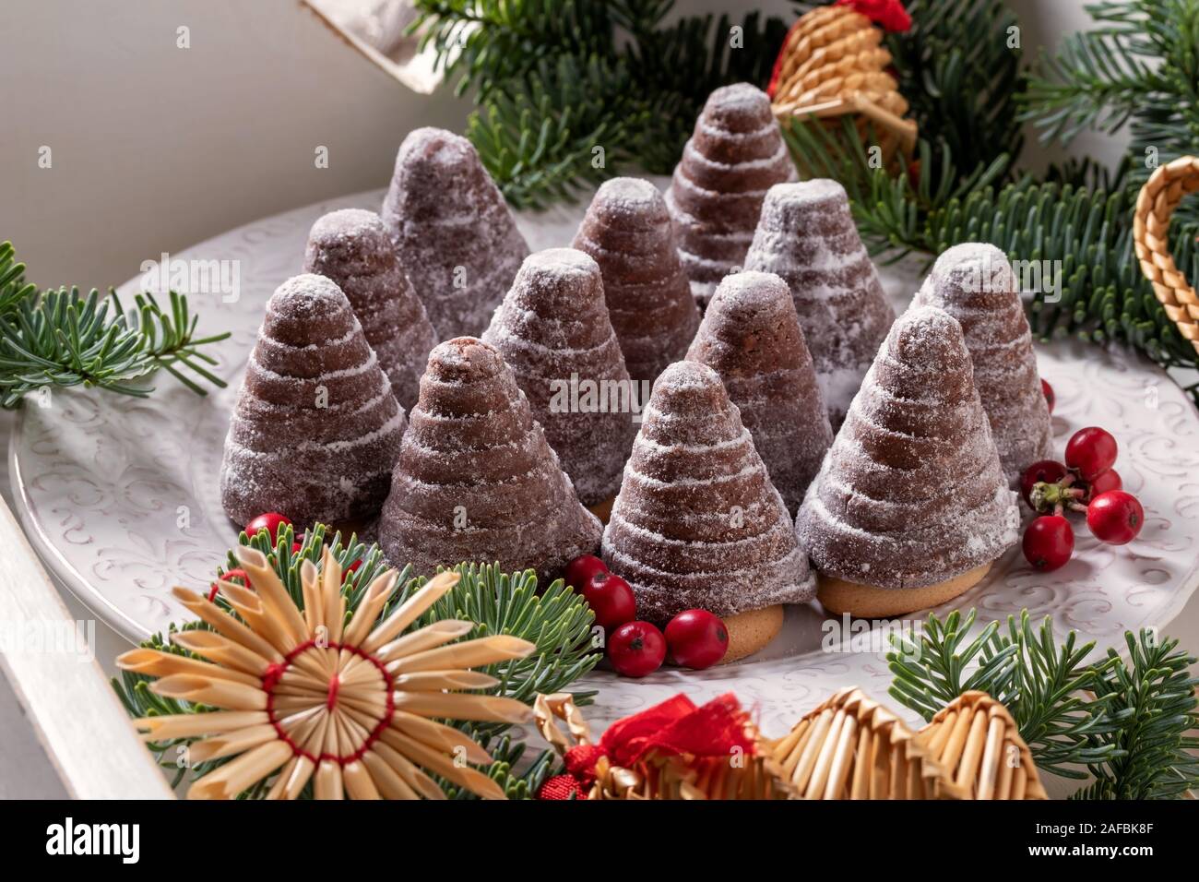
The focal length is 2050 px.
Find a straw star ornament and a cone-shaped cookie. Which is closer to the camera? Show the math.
Straw star ornament: pixel (328, 690), depth ≈ 28.0 cm
Cone-shaped cookie: pixel (909, 482), depth ≈ 35.9 cm
Compare the depths: 28.0 < 35.9
Closer: straw star ornament
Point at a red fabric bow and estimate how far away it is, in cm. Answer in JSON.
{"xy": [655, 735], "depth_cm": 28.4}
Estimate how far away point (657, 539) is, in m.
0.358
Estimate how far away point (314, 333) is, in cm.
36.9
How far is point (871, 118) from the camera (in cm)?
46.8
